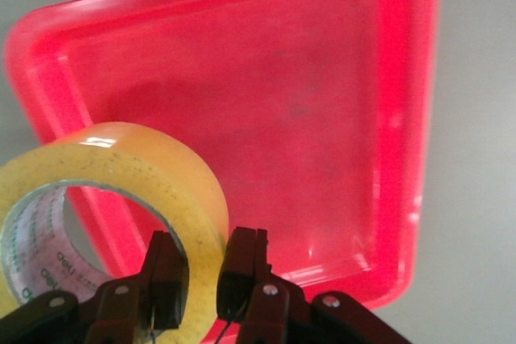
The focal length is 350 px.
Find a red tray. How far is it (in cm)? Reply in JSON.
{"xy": [285, 65], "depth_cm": 25.1}
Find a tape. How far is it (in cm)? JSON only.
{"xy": [22, 256], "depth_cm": 15.4}
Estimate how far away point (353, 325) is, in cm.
9.3
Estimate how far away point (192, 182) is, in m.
0.14
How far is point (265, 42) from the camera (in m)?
0.24
